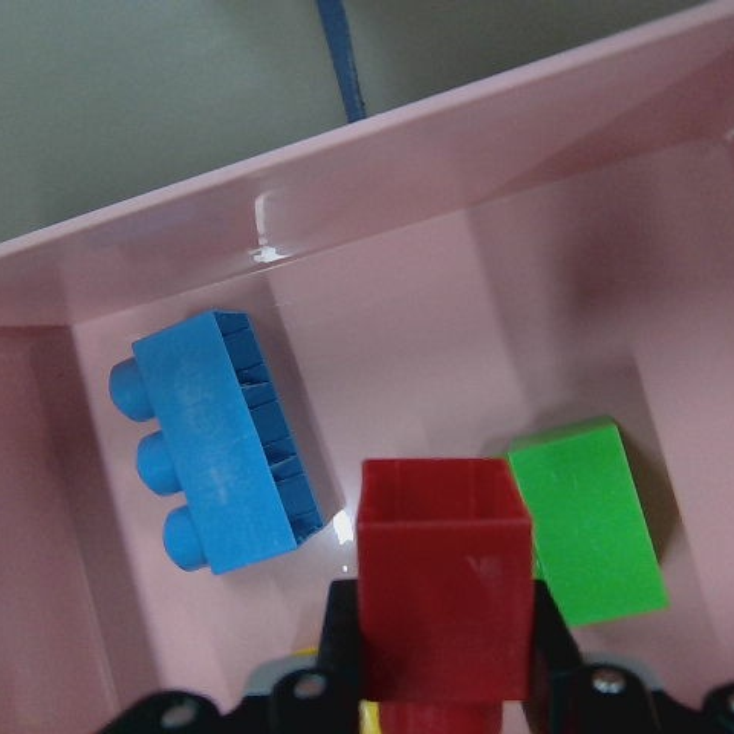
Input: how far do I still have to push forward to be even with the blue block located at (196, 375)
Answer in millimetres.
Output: 115 millimetres.
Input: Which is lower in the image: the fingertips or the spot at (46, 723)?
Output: The spot at (46, 723).
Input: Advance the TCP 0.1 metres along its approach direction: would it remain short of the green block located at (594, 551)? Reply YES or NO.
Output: NO.
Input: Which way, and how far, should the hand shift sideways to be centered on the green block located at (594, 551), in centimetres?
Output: 5.8 centimetres to the right.
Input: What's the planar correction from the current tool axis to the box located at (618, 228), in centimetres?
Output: 7.5 centimetres to the right, then 9.7 centimetres up.
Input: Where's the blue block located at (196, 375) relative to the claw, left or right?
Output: Left.
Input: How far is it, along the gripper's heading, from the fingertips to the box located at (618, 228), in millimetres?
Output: 116 millimetres.
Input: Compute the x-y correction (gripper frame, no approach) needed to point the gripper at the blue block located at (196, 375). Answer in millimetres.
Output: 84 millimetres to the left, then 42 millimetres up.
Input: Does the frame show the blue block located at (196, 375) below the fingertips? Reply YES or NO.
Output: NO.
